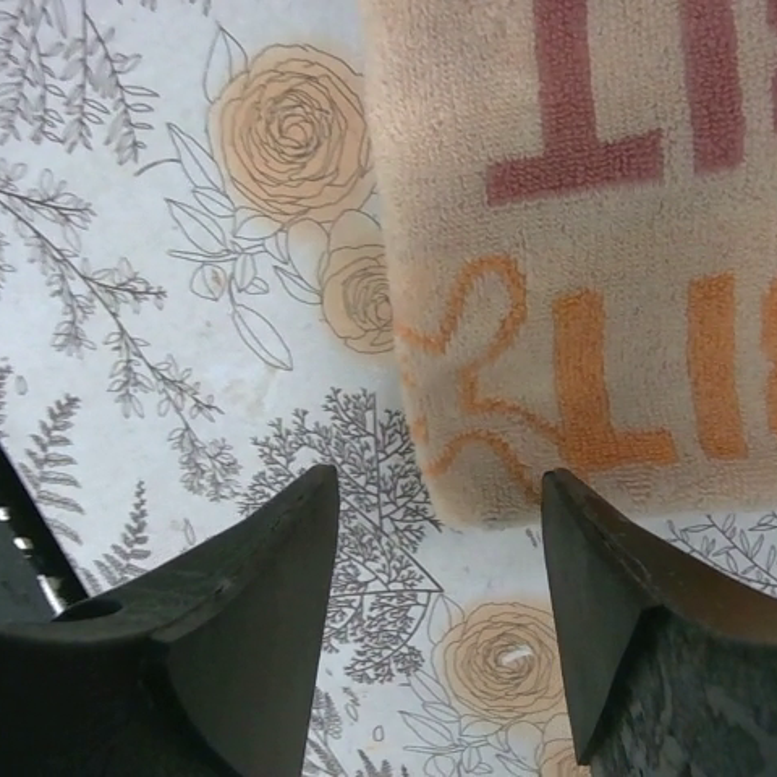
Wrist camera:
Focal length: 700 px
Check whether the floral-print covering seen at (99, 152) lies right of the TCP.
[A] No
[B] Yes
[A]
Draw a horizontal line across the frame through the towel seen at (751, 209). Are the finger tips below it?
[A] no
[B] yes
[B]
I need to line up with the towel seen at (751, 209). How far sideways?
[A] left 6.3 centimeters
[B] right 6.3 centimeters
[B]
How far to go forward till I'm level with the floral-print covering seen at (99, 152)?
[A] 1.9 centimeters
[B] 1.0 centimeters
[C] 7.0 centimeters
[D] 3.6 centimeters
[C]
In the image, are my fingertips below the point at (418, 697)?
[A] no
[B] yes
[A]
